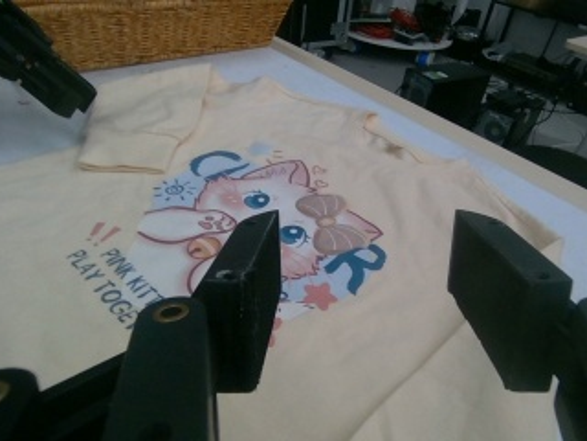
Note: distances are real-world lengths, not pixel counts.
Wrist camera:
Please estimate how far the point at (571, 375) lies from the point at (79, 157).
389 millimetres.
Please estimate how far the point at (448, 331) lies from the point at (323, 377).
88 millimetres.
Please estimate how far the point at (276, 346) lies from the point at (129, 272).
109 millimetres.
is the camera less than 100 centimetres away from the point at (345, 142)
Yes.
